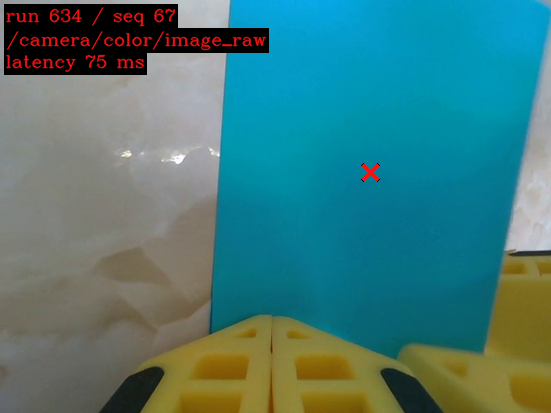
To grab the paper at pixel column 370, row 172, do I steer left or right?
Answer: right
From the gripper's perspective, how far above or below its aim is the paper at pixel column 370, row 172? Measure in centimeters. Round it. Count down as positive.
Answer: -4
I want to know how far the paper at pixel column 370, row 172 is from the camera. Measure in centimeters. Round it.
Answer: 9
